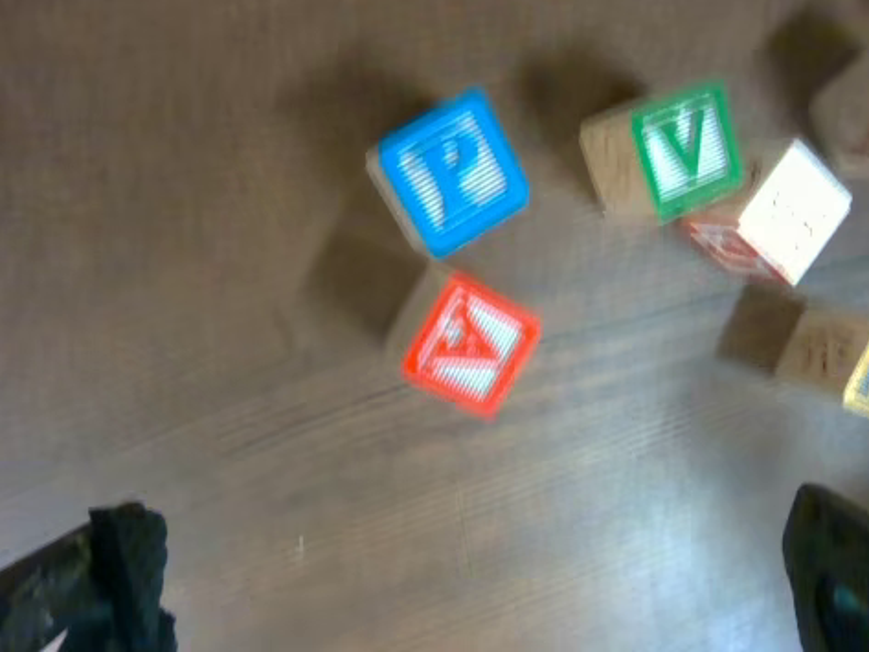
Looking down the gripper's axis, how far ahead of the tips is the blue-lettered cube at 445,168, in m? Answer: 0.082 metres.
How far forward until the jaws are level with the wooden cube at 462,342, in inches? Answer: 2.8 inches.
